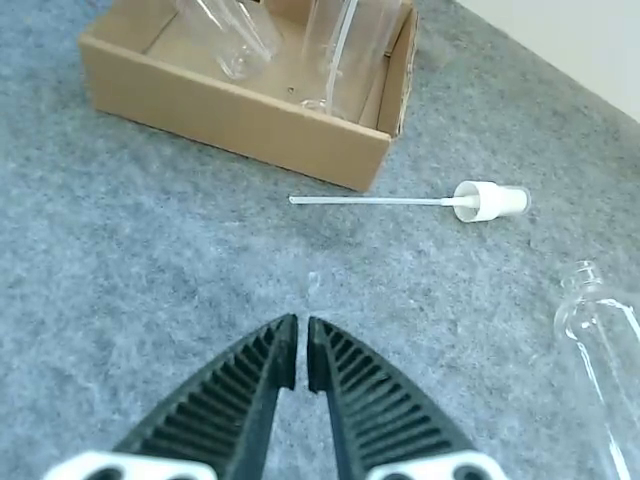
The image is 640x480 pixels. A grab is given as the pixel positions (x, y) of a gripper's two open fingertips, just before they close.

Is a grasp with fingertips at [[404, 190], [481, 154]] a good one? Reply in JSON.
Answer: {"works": false, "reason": "misses"}

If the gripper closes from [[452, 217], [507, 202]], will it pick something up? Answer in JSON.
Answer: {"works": false, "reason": "too_narrow"}

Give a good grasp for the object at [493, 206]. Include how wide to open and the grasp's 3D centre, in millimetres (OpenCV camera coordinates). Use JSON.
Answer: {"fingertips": [[410, 209], [542, 208]], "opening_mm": 89, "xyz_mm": [85, -18, 259]}

